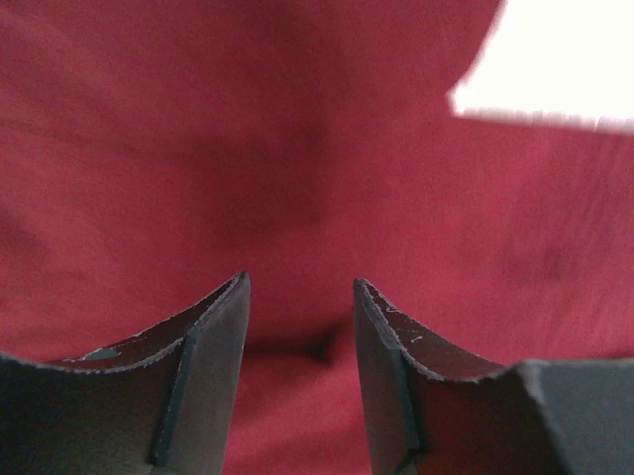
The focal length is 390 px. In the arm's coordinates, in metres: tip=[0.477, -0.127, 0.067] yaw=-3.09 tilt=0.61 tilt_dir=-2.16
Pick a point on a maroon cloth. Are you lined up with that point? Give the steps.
Maroon cloth: at (190, 143)
Where the gripper would land, going straight down: (266, 240)
Error right in the picture ≈ -0.031 m
Error up in the picture ≈ 0.049 m
Picture right, in the arm's axes = (cos(yaw), sin(yaw)) = (cos(-3.09), sin(-3.09)) = (-0.999, -0.052)
Picture up, in the arm's axes = (-sin(yaw), cos(yaw)) = (0.052, -0.999)
Move = error right × picture right + error up × picture up = -0.031 × (-0.999, -0.052) + 0.049 × (0.052, -0.999) = (0.034, -0.047) m
New position = tip + move = (0.477, -0.127) + (0.034, -0.047) = (0.511, -0.174) m
Length of the move = √(0.034² + (-0.047)²) = 0.058 m
Lined up (within 0.02 m)? 0.058 ≥ 0.02, so no
